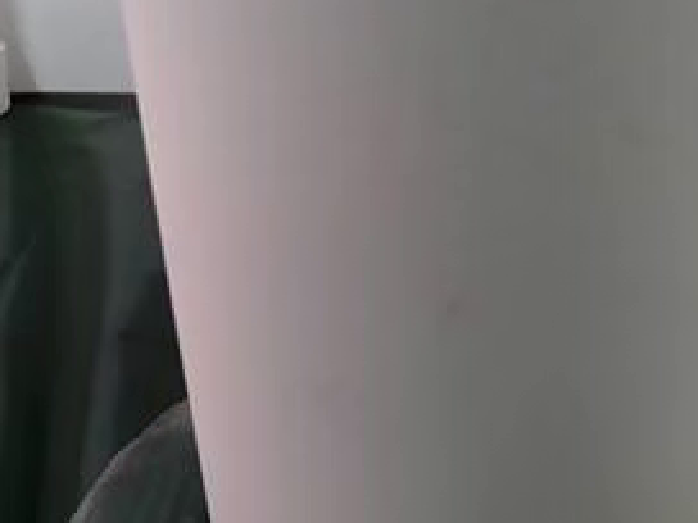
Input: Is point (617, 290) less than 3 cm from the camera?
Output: no
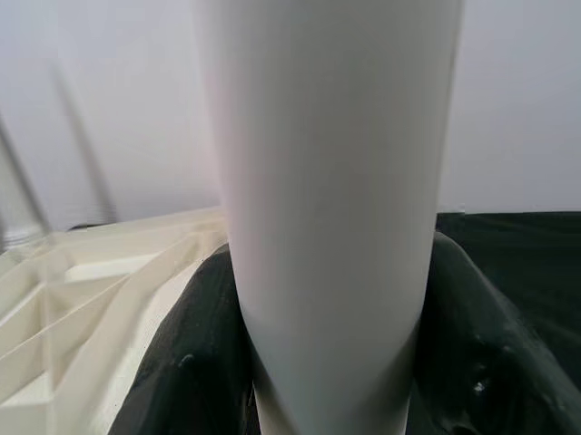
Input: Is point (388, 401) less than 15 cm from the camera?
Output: yes
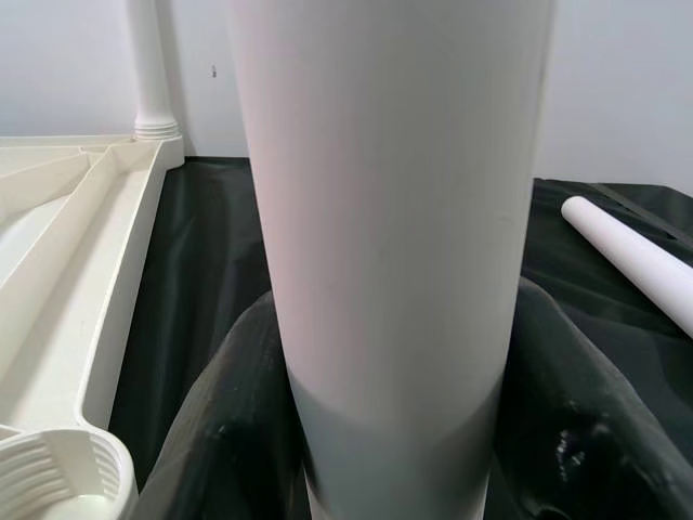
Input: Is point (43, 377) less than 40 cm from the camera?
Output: yes
